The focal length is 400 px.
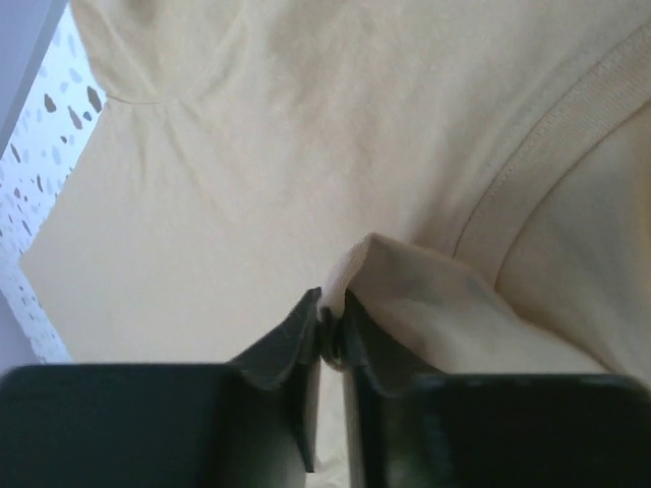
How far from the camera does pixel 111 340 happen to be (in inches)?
16.87

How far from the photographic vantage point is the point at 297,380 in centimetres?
7.3

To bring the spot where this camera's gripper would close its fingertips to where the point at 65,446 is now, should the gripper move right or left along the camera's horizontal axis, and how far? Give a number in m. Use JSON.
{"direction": "left", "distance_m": 0.019}

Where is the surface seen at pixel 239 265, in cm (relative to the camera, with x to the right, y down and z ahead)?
(-5.7, 0.9, 24.3)

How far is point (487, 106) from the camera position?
131 mm

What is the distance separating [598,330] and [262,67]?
0.171 m

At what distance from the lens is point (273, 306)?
9.36 inches

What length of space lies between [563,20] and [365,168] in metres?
0.082

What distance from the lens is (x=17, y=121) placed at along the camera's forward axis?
37.0 centimetres

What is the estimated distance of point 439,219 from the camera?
15.6cm

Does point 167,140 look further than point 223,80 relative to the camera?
Yes

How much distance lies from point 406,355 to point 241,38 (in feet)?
0.536

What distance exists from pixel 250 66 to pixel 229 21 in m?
0.022

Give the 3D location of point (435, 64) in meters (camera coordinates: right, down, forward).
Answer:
(0.035, -0.064, 0.136)

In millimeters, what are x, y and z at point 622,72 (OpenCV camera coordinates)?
(79, -49, 109)

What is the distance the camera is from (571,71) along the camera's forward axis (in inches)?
4.53

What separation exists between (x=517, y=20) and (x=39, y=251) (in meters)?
0.542

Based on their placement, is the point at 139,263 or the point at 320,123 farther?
the point at 139,263

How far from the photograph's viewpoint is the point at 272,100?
0.183 metres

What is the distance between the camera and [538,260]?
13.9 cm

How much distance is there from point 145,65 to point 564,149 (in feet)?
0.726

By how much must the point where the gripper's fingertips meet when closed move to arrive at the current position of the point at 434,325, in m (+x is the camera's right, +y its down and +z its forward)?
(0.042, 0.012, 0.011)

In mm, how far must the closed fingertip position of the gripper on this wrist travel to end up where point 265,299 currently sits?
99

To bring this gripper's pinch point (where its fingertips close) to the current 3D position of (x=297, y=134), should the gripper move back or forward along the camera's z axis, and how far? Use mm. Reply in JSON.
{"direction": "forward", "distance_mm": 33}

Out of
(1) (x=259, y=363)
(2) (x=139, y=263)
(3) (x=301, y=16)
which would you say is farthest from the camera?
(2) (x=139, y=263)

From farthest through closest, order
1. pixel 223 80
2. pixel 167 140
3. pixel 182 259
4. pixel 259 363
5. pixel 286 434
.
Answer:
1. pixel 182 259
2. pixel 167 140
3. pixel 223 80
4. pixel 259 363
5. pixel 286 434

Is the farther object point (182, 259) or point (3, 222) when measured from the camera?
point (3, 222)
